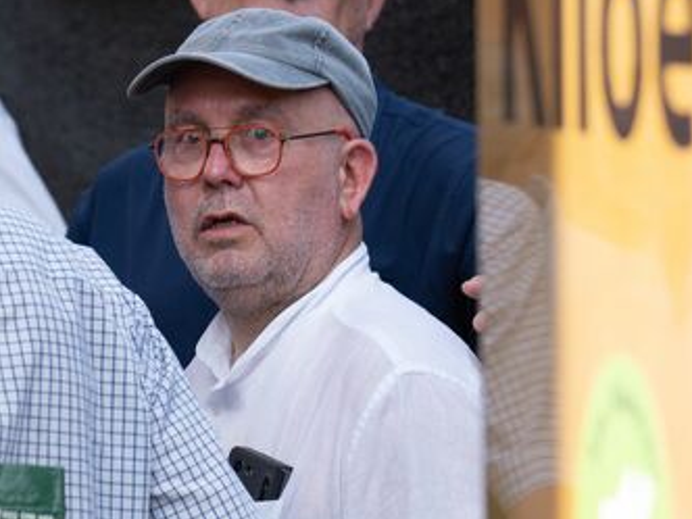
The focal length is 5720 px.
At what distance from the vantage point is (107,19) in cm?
1226

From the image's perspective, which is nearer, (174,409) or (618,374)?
(618,374)

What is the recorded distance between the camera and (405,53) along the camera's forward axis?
38.7 ft

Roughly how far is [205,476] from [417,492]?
0.54 m

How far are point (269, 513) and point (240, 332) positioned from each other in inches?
30.9

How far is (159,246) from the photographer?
8543 mm

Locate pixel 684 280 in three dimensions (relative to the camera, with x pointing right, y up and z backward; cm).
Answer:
(19, -1, -316)

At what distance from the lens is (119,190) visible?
29.1ft

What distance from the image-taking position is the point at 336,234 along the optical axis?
7.41m

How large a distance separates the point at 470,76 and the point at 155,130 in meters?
0.92

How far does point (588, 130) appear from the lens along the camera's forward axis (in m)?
3.22

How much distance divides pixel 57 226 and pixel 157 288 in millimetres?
1508

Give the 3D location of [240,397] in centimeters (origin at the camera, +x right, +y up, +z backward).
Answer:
(-13, -17, -701)

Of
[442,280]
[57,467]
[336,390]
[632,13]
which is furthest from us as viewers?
[442,280]

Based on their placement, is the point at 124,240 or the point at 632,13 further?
the point at 124,240

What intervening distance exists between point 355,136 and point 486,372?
4.05m

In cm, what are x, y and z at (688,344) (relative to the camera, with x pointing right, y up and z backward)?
(19, -5, -315)

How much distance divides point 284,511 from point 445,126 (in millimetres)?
2202

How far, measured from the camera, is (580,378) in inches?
128

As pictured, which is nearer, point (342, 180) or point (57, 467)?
point (57, 467)

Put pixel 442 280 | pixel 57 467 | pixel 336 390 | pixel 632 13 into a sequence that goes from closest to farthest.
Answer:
pixel 632 13, pixel 57 467, pixel 336 390, pixel 442 280

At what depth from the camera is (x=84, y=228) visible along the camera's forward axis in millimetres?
9017

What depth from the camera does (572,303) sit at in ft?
10.7
